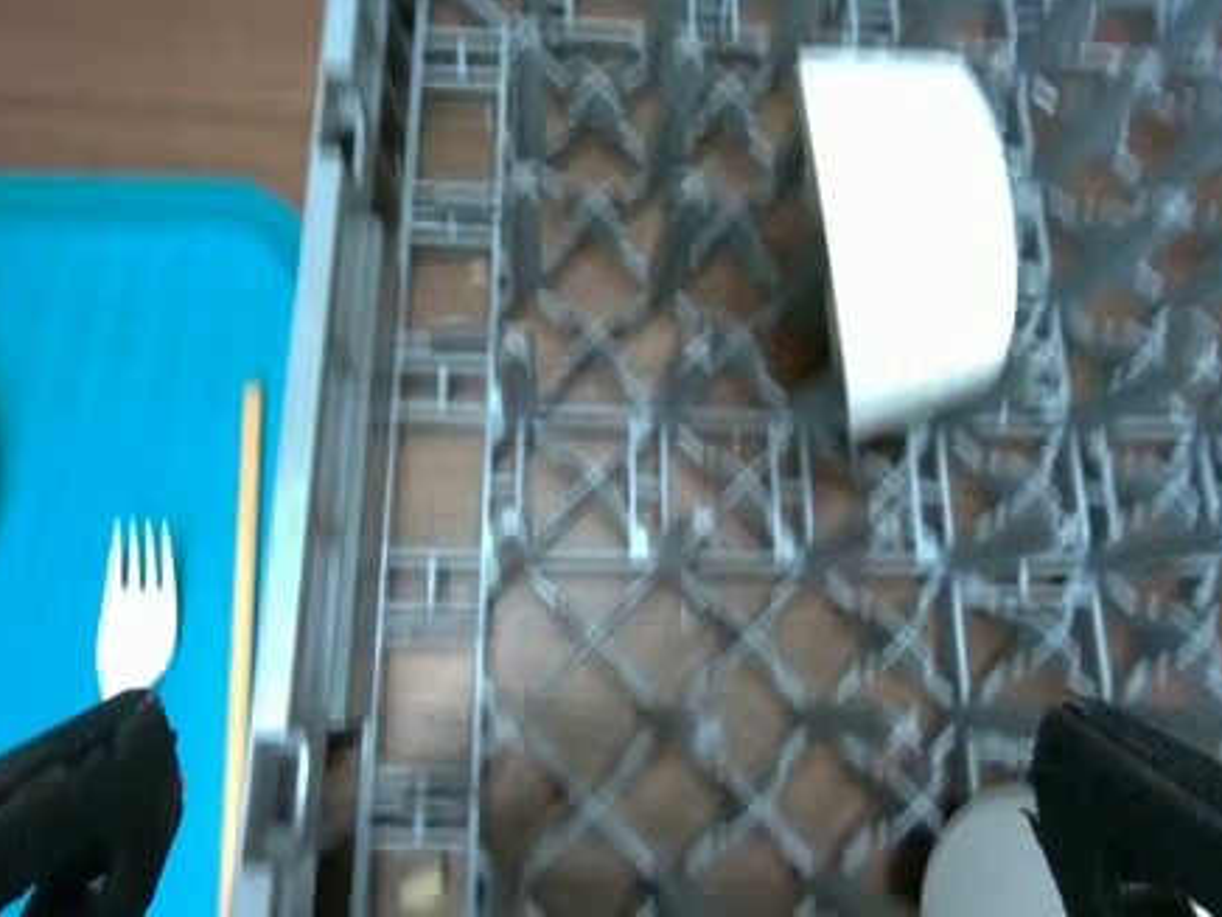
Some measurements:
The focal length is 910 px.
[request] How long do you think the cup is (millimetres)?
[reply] 101 mm.
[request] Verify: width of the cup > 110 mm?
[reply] Nope.
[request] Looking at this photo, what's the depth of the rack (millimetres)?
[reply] 332 mm.
